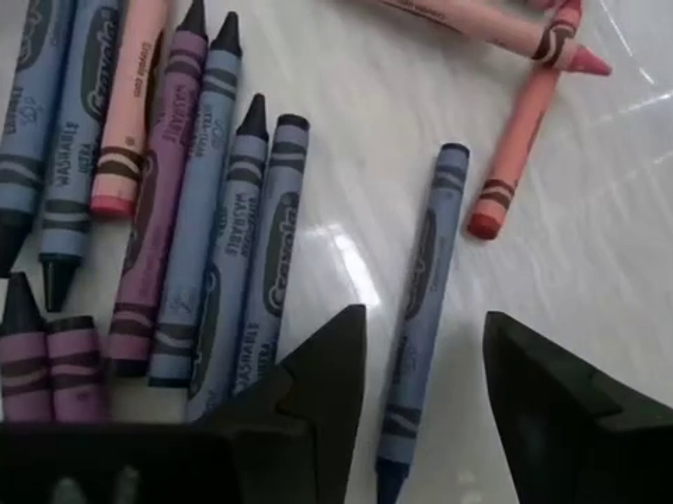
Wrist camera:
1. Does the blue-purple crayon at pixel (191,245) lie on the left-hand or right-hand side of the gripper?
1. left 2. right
1. left
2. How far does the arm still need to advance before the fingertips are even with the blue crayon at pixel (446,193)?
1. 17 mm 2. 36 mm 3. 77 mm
1. 17 mm
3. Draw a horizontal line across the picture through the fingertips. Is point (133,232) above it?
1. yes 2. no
1. yes
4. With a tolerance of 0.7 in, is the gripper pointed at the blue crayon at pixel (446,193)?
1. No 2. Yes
1. No
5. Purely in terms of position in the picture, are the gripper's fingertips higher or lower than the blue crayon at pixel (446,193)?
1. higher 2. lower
2. lower
